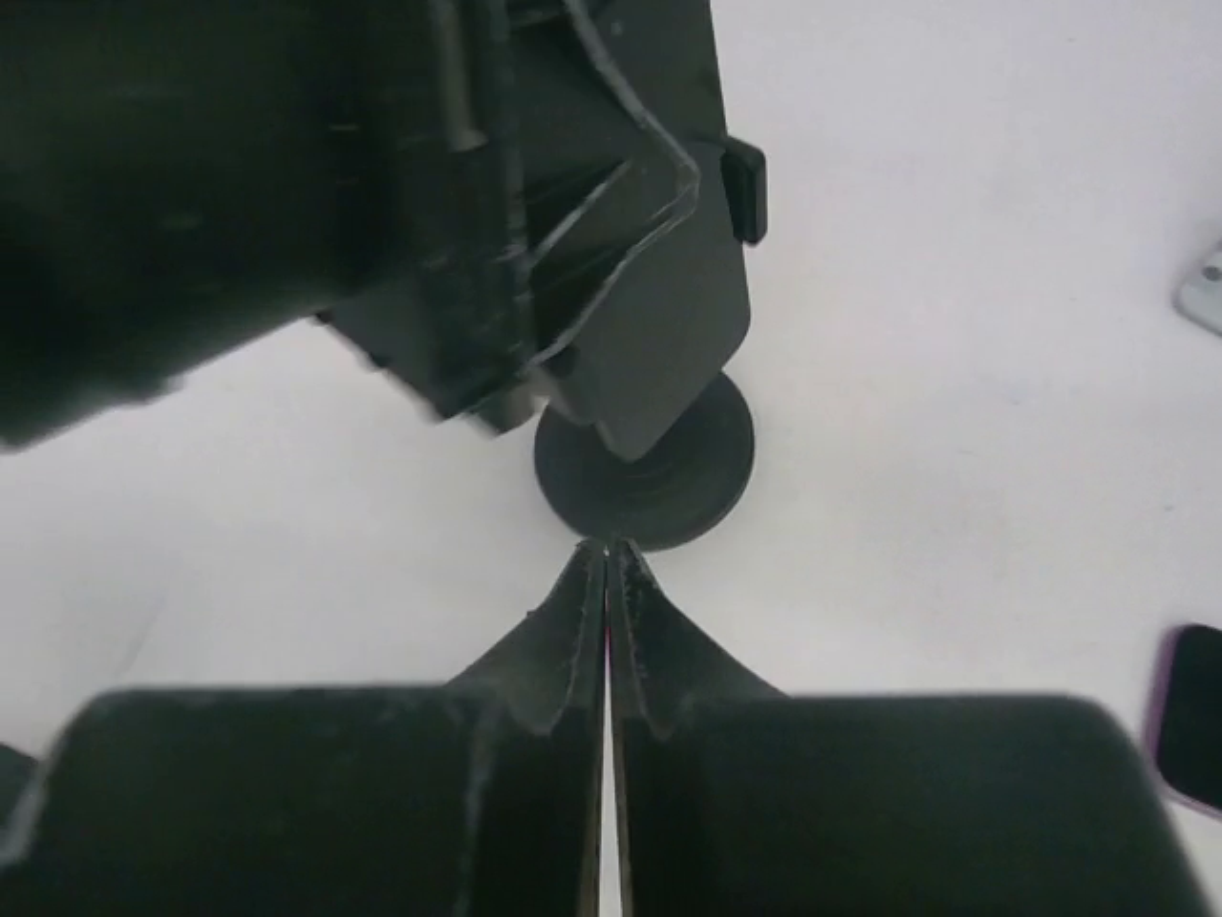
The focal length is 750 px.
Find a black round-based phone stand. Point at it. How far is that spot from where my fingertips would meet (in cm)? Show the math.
Where the fingertips would meet: at (606, 557), depth ≈ 14.9 cm
Black round-based phone stand: at (663, 497), depth ≈ 35.8 cm
Ahead = object depth - fingertip depth = 35.8 - 14.9 = 20.9 cm
Right of the fingertips ≈ 2.6 cm
Down from the fingertips ≈ -0.4 cm
Total distance = sqrt(ahead^2 + right^2 + down^2) = sqrt(20.9^2 + 2.6^2 + (-0.4)^2) = 21.1 cm
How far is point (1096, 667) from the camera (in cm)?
30.3
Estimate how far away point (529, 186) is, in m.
0.147
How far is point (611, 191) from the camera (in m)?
0.167
